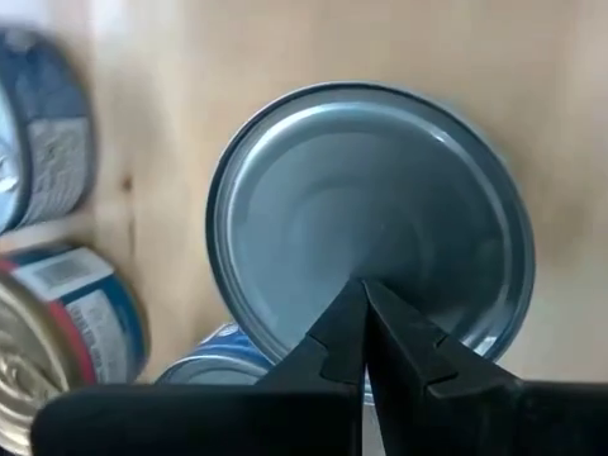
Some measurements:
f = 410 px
tool tip to the gold-lidded tin at (0, 361) along axis (cm) ... 2.7
wrist-cam fingertip alignment to the blue-labelled tin at (213, 362) (cm) ... 4.6 left; 2.5 down
the gold-lidded tin at (0, 361) offset from gripper (L/R) (cm) ... 13.2 left
EE-frame delta to the plain silver-blue tin at (367, 221) (cm) ... 0.1 left; 2.2 up; 0.3 forward
vertical error from the gripper axis to the gold-lidded tin at (0, 361), wrist view (cm) ... 4.1 down
